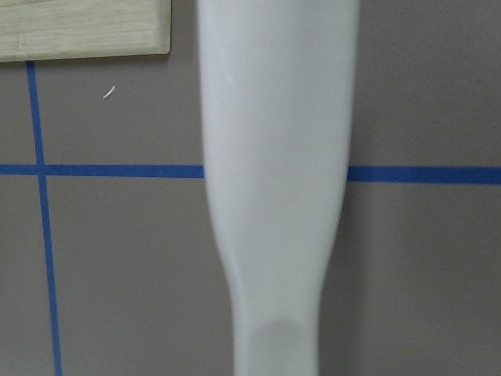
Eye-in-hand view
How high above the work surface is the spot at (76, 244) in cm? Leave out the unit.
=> 0.0
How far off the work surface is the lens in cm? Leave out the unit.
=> 30.3
